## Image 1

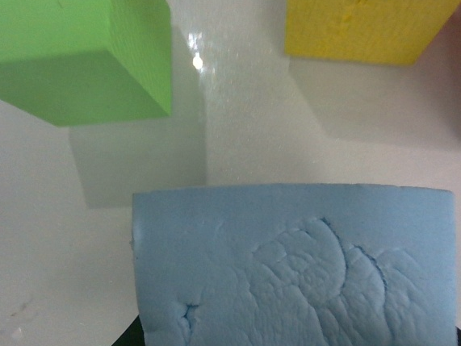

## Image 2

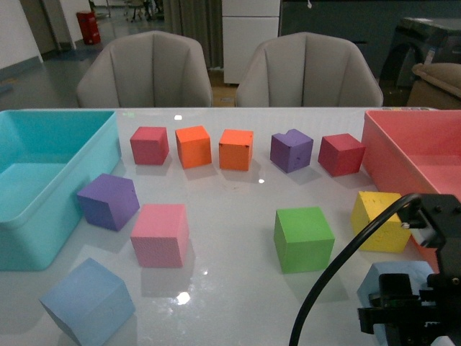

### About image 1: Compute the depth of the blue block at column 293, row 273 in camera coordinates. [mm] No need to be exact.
58 mm

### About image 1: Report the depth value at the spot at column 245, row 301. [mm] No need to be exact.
58 mm

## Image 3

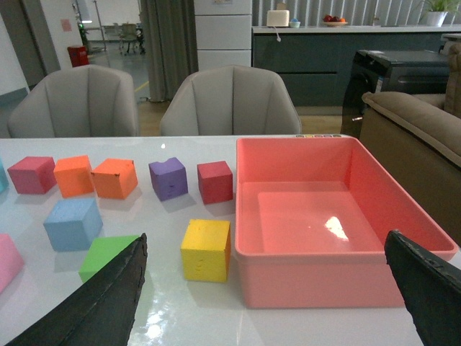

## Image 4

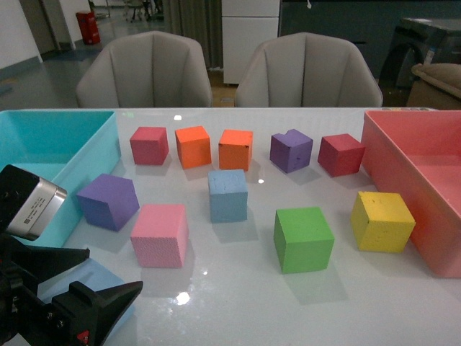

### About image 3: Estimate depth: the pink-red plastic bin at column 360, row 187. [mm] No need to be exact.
548 mm

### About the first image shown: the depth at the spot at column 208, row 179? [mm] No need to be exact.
160 mm

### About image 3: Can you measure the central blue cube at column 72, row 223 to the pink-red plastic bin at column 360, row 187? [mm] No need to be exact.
504 mm

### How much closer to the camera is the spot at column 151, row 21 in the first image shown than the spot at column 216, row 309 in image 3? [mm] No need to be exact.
229 mm

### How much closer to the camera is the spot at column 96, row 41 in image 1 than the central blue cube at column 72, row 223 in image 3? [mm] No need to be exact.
331 mm

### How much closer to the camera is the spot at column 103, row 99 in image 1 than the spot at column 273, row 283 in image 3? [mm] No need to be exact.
196 mm

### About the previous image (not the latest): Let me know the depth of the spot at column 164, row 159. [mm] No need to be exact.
755 mm

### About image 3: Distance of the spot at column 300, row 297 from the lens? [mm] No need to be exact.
350 mm

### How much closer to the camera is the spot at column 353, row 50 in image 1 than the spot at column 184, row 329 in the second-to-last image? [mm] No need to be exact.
202 mm

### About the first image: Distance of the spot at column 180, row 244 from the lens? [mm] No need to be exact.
61 mm

